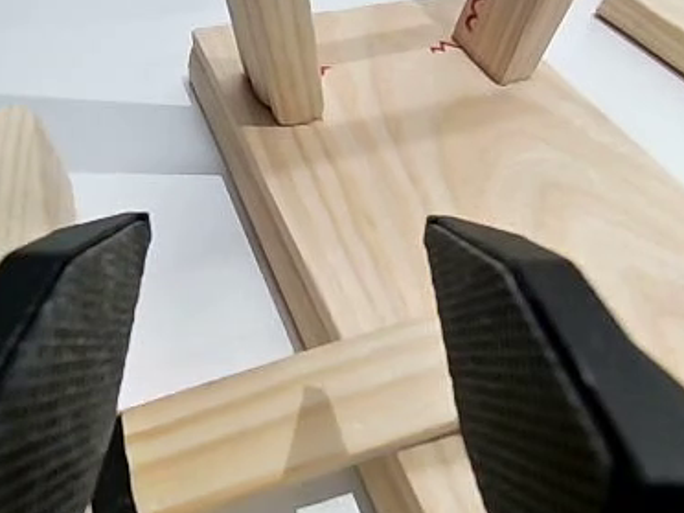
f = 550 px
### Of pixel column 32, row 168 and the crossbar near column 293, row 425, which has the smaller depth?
The crossbar near column 293, row 425 is closer.

